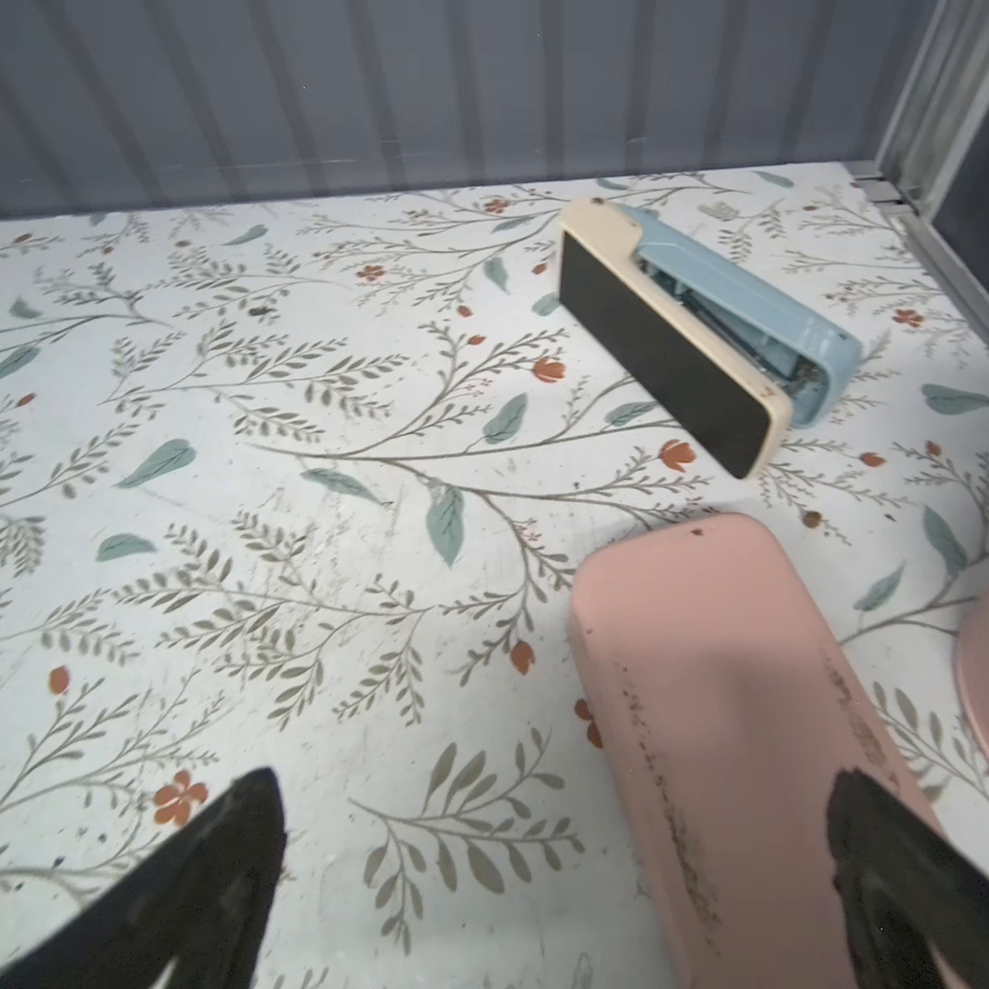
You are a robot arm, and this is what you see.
[request] What depth does the camera see the pink case at (x=731, y=705) at?
Options: 84 millimetres | 148 millimetres
[reply] 148 millimetres
[request] Side of the pink case at (x=731, y=705) with respect to the end effector: left or right?
Options: right | left
[reply] right
